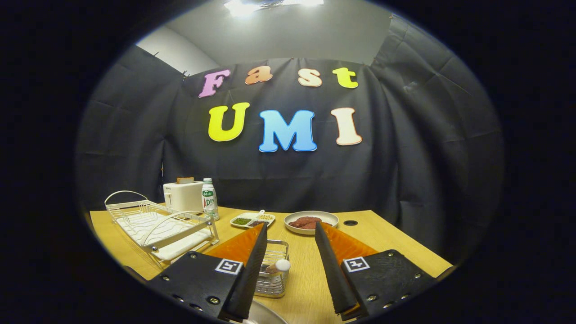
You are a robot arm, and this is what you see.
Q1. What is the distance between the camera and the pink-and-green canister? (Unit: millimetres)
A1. I can't answer that: there isn't a pink-and-green canister in the photo.

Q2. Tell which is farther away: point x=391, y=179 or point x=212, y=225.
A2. point x=391, y=179

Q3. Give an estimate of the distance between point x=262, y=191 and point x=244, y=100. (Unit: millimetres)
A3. around 666 mm

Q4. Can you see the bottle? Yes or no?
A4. yes

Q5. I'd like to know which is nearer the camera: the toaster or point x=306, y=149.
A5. the toaster

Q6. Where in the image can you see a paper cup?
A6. I don't see any paper cup in this image.

